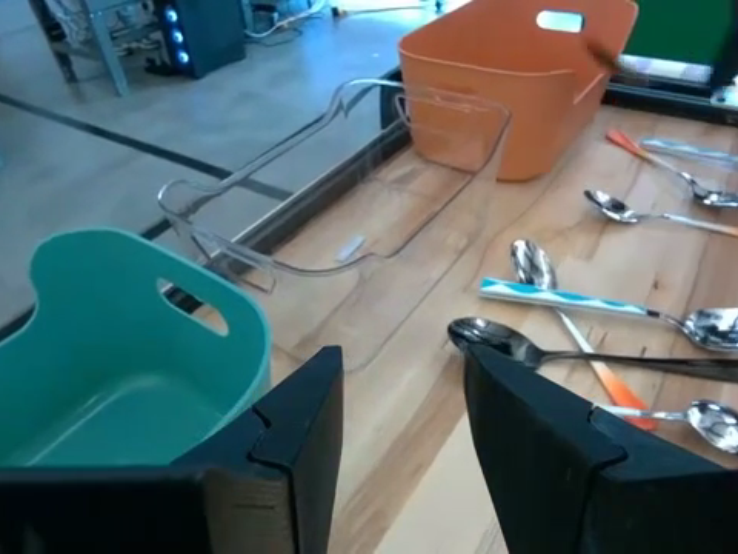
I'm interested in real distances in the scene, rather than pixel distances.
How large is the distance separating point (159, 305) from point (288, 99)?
2.686m

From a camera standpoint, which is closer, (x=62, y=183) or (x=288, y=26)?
(x=62, y=183)

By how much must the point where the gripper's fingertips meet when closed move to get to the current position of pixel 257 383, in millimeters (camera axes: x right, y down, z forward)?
(-53, 23, 93)

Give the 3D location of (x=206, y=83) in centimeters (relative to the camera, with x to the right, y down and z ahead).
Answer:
(-100.3, -119.0, 305.3)

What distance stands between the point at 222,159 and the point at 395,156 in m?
1.903

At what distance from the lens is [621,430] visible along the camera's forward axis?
0.068m

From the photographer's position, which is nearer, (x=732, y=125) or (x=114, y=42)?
(x=732, y=125)

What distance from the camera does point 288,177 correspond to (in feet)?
6.877

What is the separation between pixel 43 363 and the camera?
1.002 ft

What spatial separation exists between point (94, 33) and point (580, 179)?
126.35 inches

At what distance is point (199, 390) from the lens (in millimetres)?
330

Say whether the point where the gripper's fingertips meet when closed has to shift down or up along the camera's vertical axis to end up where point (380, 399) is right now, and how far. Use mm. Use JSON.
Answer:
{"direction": "down", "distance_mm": 61}

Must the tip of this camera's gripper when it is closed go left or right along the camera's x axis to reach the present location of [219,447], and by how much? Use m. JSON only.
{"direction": "left", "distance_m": 0.027}

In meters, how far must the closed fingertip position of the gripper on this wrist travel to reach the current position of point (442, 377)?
0.240

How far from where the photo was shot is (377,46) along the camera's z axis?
3.367m

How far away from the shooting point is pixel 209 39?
313.4cm

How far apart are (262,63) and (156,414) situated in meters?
3.326

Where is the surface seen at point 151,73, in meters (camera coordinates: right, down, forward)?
(-1.448, -1.354, 3.274)

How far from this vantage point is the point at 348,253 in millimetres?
447

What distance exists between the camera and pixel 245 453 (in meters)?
0.061

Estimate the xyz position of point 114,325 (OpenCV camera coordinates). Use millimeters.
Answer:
(-168, 32, 322)

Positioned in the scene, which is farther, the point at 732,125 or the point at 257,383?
the point at 732,125

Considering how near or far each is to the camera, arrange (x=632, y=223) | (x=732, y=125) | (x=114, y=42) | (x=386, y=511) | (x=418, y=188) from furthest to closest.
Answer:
(x=114, y=42) > (x=732, y=125) > (x=418, y=188) > (x=632, y=223) > (x=386, y=511)

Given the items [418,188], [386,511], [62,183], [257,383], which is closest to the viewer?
[257,383]

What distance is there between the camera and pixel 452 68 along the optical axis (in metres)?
0.451

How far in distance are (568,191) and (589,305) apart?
0.554 ft

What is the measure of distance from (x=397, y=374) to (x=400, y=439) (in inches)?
1.96
